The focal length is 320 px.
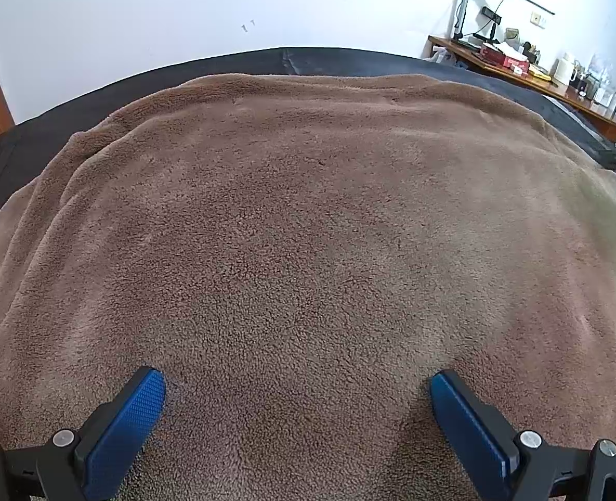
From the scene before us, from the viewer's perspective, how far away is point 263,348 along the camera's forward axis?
105mm

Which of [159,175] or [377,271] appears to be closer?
[377,271]

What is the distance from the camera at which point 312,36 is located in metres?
1.23

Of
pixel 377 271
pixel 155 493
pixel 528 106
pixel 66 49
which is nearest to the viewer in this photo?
pixel 155 493

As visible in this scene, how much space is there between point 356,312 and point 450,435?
56 mm

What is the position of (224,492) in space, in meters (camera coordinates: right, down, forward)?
(-0.025, 0.074, 0.075)

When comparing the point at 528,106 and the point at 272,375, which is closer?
the point at 272,375

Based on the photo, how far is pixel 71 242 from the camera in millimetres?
130

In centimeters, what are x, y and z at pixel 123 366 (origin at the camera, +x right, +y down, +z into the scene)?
(-6.7, 4.1, 9.6)

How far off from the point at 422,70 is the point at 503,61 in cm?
121.8

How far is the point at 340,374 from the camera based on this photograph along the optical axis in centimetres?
10.1

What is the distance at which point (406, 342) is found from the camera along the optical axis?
0.359 feet

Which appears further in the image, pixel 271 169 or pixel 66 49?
pixel 66 49

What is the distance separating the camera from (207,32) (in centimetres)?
110.0

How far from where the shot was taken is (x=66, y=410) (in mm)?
81

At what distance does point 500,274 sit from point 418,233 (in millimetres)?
46

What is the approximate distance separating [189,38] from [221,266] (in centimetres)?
143.2

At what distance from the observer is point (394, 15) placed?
46.87 inches

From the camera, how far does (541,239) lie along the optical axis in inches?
5.97

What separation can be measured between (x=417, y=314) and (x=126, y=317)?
11.4cm

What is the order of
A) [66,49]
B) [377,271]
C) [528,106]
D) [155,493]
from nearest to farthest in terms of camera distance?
[155,493] < [377,271] < [528,106] < [66,49]

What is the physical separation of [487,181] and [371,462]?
0.573 feet

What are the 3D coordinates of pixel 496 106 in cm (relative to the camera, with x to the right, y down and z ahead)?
(19.5, -15.2, 26.4)
